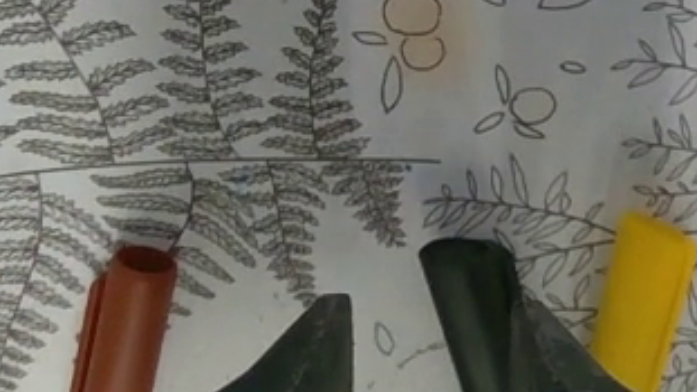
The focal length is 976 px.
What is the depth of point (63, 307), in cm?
16.7
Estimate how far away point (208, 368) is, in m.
0.172
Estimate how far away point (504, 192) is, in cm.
16.0
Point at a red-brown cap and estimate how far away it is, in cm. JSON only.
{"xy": [120, 348], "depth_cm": 15.8}
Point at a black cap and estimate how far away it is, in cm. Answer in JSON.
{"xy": [467, 325], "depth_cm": 16.0}
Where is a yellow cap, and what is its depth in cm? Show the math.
Position in the image: (644, 298)
Edge pixels: (602, 296), (683, 315)
Apparent span = √((683 − 602)² + (315 − 296)²) = 83 px
Physical span ≈ 1.4 cm
Distance from the camera = focal length × physical span / apparent span = 976 × 1.4 / 83 = 16.5 cm
